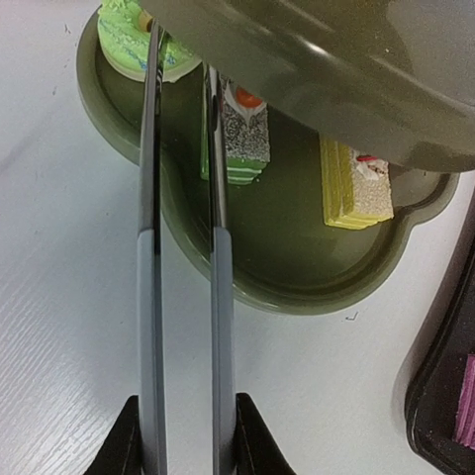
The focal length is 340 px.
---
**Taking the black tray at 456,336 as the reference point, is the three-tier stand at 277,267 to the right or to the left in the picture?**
Left.

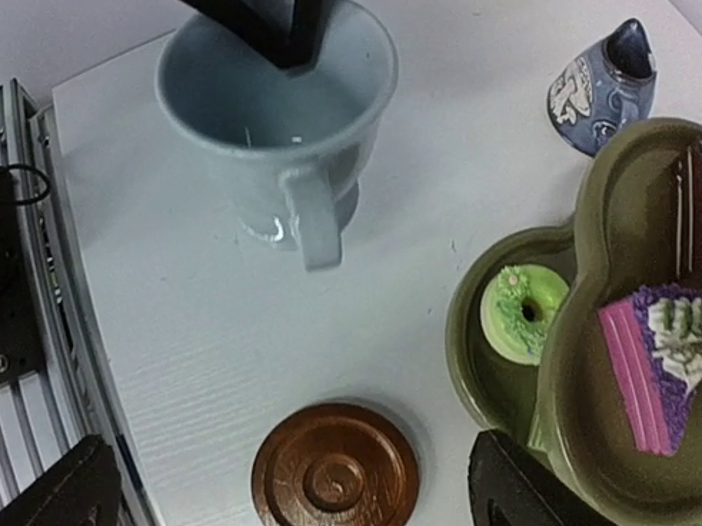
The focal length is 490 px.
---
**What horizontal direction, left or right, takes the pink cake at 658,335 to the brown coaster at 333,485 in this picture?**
Left.

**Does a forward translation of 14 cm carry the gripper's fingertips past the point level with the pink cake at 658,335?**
Yes.

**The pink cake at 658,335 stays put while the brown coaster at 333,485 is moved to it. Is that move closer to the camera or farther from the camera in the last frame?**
Closer.

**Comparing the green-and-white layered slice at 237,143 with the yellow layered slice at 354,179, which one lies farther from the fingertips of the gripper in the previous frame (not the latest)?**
The yellow layered slice.

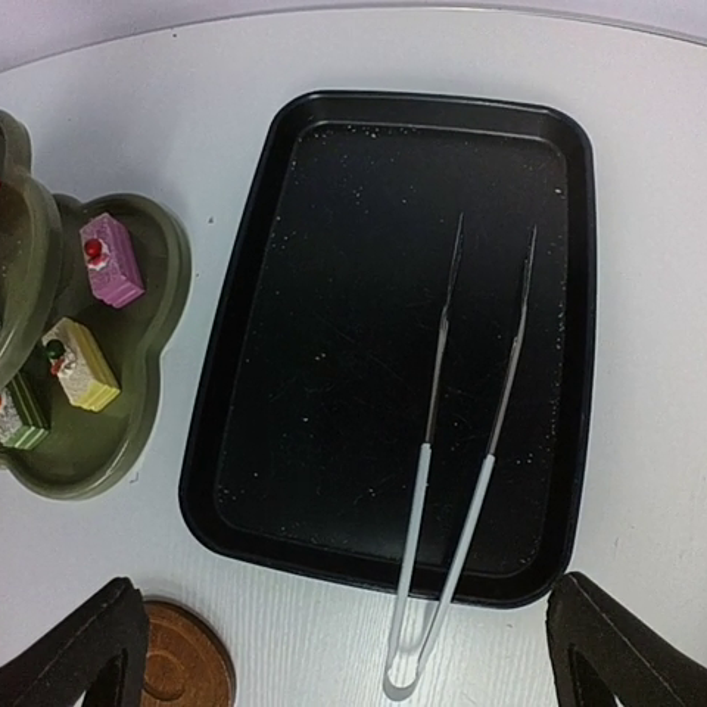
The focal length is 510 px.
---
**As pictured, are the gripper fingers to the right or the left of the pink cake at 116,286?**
Right.

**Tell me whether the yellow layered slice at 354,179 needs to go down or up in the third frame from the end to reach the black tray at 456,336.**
Down.

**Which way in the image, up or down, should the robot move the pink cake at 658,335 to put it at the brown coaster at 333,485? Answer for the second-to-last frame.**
Down.

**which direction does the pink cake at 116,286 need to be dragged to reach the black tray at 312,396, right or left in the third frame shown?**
Right.

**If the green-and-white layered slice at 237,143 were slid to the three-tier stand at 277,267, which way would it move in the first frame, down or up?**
Down.

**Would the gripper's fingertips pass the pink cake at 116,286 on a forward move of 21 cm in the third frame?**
No.

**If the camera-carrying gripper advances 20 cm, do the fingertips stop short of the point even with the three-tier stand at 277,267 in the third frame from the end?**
No.

